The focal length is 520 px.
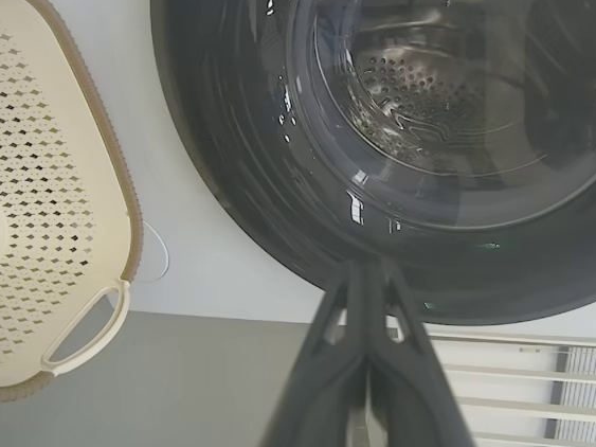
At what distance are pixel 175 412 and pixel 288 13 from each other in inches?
24.85

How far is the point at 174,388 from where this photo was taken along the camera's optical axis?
0.812 meters

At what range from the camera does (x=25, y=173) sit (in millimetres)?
500

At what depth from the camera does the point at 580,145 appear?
382mm

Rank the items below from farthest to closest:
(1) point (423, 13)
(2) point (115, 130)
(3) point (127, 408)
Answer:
(3) point (127, 408)
(2) point (115, 130)
(1) point (423, 13)

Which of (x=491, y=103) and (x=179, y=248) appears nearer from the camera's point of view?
(x=491, y=103)

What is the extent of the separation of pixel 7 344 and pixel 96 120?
19.2 centimetres

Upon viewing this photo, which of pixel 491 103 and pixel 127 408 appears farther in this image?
pixel 127 408

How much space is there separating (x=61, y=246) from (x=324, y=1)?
33.3cm

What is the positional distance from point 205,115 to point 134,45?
0.091 metres

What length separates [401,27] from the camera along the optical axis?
383 mm

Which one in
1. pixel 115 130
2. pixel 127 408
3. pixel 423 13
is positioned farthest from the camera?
pixel 127 408

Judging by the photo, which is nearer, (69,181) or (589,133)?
(589,133)

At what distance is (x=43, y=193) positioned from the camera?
0.509 m

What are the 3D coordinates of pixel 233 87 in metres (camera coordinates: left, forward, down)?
(0.047, 0.390, -0.102)

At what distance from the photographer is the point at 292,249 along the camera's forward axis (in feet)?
1.496

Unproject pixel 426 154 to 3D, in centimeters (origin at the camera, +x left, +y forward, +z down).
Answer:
(-11.1, 43.5, -6.0)

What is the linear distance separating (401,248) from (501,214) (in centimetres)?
9.1

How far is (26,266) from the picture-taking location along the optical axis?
1.701 ft

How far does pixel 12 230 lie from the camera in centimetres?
52.8

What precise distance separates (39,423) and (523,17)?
59.3 cm

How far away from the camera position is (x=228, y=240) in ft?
1.751

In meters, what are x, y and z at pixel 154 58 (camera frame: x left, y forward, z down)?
(0.116, 0.434, -0.135)
